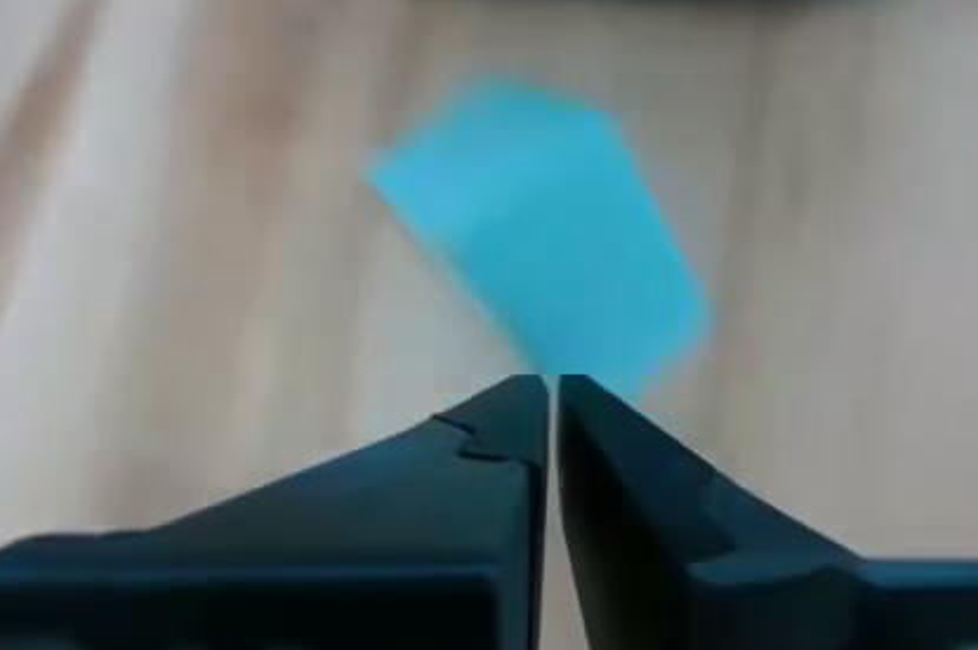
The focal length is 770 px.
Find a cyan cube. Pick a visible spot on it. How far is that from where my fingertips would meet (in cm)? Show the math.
Where the fingertips would meet: at (549, 412), depth ≈ 11.0 cm
Cyan cube: at (540, 250), depth ≈ 12.4 cm
Ahead = object depth - fingertip depth = 12.4 - 11.0 = 1.4 cm
Right of the fingertips ≈ 0.0 cm
Down from the fingertips ≈ -2.4 cm
Straight-line distance = √(ahead² + right² + down²) = √(1.4² + 0.0² + (-2.4)²) = 2.8 cm
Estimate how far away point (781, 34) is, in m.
0.132
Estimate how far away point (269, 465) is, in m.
0.118
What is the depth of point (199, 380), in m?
0.122
